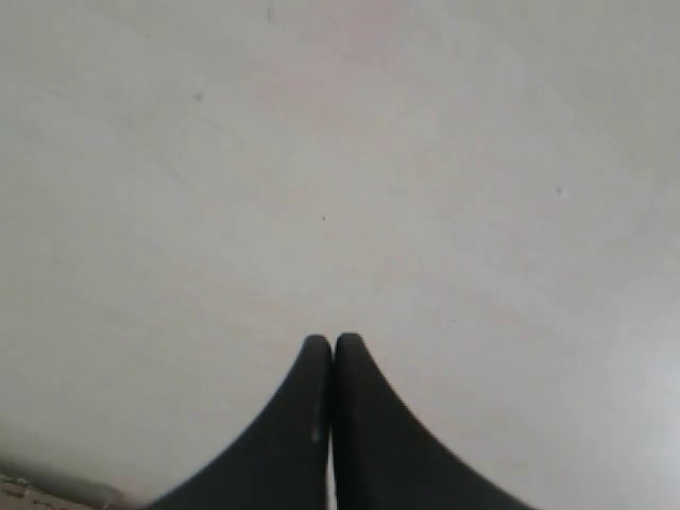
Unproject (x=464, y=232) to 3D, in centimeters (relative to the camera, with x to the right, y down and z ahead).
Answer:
(7.0, -0.1, 29.1)

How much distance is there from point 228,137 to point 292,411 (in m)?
0.19

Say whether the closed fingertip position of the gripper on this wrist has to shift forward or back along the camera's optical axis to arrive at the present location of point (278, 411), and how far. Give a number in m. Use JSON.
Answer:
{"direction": "back", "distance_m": 0.037}

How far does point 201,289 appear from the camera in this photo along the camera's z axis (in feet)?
0.89

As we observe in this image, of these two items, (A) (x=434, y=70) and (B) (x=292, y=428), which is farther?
(A) (x=434, y=70)

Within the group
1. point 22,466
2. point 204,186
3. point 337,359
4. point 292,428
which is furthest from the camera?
point 22,466

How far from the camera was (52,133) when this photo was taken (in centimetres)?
23.9

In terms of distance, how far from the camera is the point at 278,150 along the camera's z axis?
0.26m

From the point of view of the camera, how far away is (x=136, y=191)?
25.3cm

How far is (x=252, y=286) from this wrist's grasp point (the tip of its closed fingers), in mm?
163

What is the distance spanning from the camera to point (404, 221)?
282 millimetres

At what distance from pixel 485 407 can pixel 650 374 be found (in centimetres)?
11.4

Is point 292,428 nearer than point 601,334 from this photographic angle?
Yes

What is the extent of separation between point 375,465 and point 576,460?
1.122ft

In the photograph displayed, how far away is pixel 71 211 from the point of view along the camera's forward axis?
250 mm

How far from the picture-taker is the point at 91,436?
283 millimetres

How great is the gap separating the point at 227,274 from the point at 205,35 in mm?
116

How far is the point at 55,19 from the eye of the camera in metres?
0.23

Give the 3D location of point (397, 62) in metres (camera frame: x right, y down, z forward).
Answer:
(0.029, -0.084, 0.259)

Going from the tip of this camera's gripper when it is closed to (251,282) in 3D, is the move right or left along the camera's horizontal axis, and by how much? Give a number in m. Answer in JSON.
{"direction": "left", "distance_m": 0.045}

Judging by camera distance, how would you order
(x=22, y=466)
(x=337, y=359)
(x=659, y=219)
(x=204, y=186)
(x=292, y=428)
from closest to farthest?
(x=292, y=428)
(x=337, y=359)
(x=204, y=186)
(x=22, y=466)
(x=659, y=219)

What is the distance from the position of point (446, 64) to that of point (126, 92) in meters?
0.15

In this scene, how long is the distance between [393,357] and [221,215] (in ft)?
0.42

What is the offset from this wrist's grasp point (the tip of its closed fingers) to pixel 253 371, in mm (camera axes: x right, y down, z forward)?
(-47, 44, 170)

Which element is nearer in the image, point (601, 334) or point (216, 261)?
point (216, 261)

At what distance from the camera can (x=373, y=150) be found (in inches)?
10.58

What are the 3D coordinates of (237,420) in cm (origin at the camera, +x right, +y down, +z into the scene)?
(-5.7, 10.5, 29.6)
